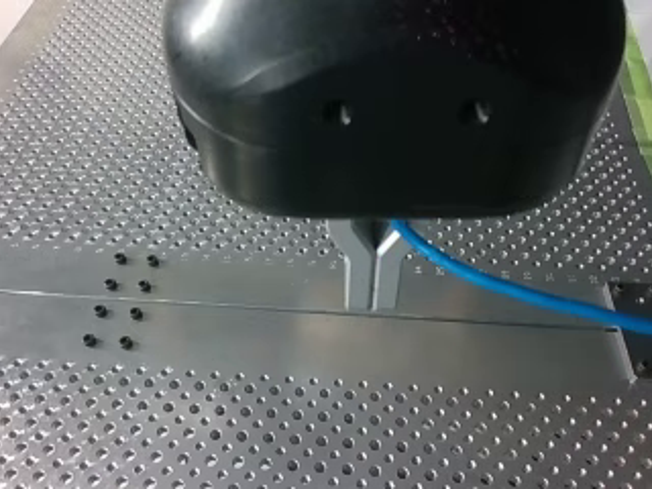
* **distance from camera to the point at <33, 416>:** 46.8cm
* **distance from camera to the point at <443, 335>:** 52.7cm
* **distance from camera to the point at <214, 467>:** 44.4cm
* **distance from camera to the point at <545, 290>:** 56.2cm
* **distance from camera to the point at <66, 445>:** 45.4cm
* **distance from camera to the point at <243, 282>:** 56.1cm
